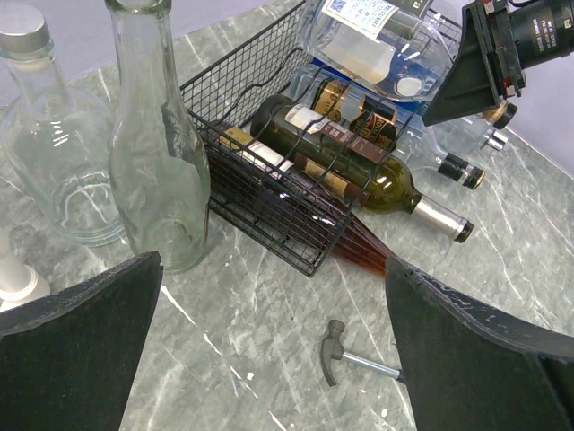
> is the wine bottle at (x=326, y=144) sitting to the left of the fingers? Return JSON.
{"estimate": false}
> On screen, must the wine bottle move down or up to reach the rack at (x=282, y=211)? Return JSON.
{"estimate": "down"}
